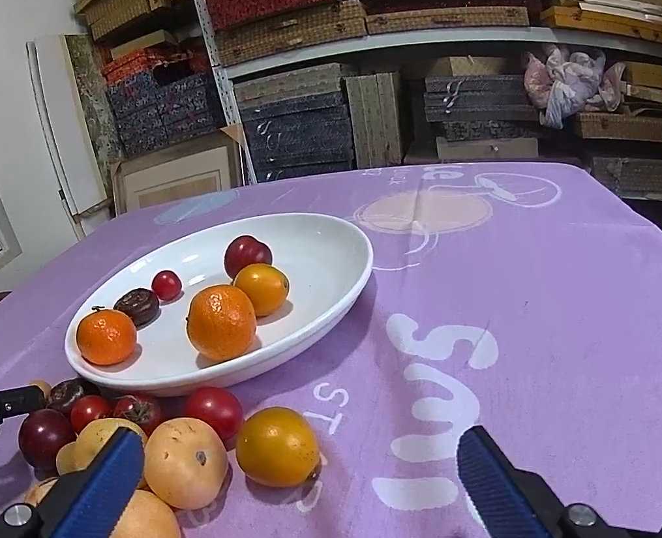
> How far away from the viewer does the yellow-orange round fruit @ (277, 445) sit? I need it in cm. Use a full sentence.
The z-distance from the camera to the yellow-orange round fruit @ (277, 445) is 16 cm.
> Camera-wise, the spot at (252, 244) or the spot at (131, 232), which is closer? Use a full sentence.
Between the spot at (252, 244) and the spot at (131, 232), the one closer to the camera is the spot at (252, 244).
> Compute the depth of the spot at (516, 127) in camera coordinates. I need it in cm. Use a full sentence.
The camera is separated from the spot at (516, 127) by 116 cm.
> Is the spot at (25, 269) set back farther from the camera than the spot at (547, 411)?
yes
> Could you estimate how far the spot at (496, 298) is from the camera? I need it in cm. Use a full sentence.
Relative to the camera, the spot at (496, 298) sits at a depth of 28 cm.
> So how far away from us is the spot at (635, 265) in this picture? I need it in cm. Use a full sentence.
From where the picture was taken, the spot at (635, 265) is about 29 cm away.
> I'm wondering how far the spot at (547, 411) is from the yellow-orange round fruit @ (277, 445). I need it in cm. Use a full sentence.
From the yellow-orange round fruit @ (277, 445) to the spot at (547, 411) it is 14 cm.
